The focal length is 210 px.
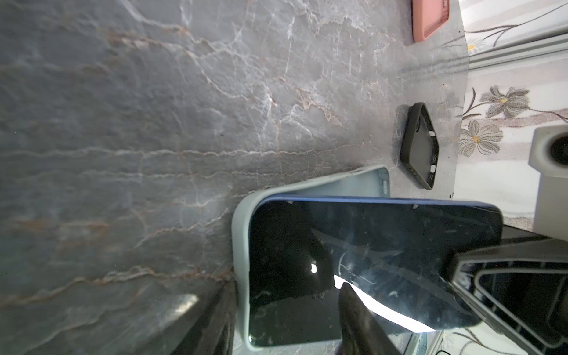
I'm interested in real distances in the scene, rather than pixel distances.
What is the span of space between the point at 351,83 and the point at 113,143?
150 mm

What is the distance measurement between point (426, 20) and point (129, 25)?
335mm

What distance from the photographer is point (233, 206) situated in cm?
9.7

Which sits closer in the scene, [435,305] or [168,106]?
[168,106]

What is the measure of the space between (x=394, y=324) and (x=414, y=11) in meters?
0.29

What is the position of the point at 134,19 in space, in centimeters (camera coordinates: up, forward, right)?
(4.8, 6.6, -4.8)

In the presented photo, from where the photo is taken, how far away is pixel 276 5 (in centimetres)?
10.2

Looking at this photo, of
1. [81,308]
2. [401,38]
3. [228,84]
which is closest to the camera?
[81,308]

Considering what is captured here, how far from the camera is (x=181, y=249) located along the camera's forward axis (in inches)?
3.29

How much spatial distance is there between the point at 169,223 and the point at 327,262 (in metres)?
0.07

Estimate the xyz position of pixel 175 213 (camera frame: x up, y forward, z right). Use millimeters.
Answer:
(-13, 81, -42)

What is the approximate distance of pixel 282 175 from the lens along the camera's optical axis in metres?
0.12

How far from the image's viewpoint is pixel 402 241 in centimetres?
10.9

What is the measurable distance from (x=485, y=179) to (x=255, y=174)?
742mm

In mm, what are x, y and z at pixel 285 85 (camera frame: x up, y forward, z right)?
(47, 111, 1)

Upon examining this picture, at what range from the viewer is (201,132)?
8.4 cm

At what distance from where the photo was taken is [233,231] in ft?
0.32

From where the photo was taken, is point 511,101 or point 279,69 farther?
point 511,101

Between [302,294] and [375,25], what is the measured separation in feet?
0.66

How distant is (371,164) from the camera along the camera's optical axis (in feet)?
0.63

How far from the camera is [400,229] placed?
10.8 centimetres

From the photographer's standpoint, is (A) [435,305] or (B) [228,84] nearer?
(B) [228,84]

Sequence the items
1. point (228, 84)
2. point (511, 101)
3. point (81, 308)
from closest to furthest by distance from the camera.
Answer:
point (81, 308), point (228, 84), point (511, 101)
